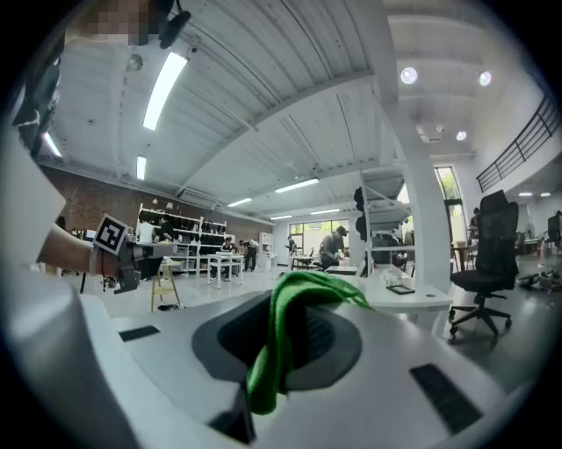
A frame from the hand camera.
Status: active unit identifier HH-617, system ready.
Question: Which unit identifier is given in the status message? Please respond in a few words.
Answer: HH-617

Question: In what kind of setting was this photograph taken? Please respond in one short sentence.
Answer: It was taken in a large indoor workspace with white tables, shelving and a high white ceiling.

Question: Please tell me the depth of the point at (260, 313) as seen from the camera.
Answer: 0.08 metres

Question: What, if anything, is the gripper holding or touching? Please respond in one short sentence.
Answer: The gripper appears to be holding a green cloth.

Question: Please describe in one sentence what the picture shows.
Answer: The wide-angle picture shows a green cloth at a gripper in the foreground, with a bright workspace behind it containing several people, white tables, shelves and a black office chair on the right.

Question: What's the camera depth reading for the cloth at pixel (279, 338)?
Answer: 0.07 metres

